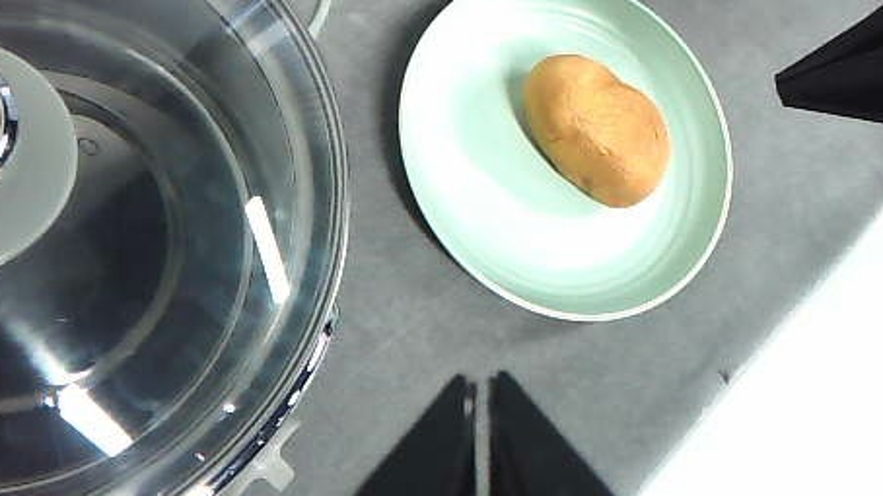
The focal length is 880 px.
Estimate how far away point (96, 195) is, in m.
0.38
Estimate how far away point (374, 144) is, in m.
0.48
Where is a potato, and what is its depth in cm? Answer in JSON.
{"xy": [596, 127], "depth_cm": 47.8}
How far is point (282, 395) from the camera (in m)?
0.30
